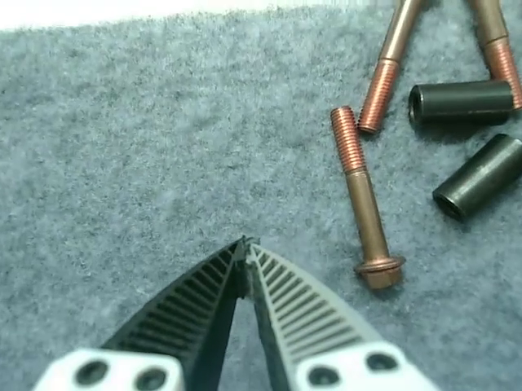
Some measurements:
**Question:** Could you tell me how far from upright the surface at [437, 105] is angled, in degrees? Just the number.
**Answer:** 81

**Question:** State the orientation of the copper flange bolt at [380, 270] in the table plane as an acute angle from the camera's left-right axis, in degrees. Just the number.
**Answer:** 74

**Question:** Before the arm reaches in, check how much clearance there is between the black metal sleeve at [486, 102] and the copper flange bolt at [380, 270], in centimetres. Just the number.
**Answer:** 2

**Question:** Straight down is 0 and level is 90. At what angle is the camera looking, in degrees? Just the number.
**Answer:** 6

